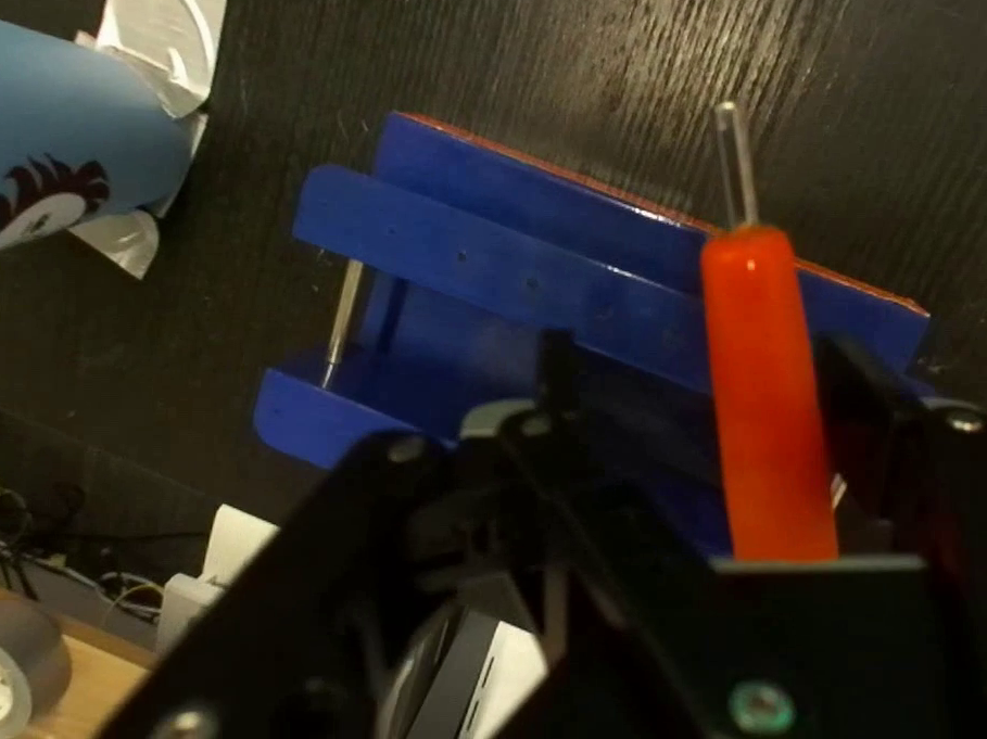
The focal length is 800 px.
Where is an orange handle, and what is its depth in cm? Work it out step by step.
Location: (774, 463)
Endpoints: (715, 400), (814, 389)
Apparent size = √((814 − 715)² + (400 − 389)²) = 100 px
Real size ≈ 1.9 cm
Depth = focal length × real size / apparent size = 800 × 1.9 / 100 = 15.2 cm
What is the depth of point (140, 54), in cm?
30.7
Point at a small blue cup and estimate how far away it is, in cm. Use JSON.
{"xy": [32, 143], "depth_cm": 23.2}
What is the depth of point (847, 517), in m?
0.29
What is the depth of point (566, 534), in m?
0.10
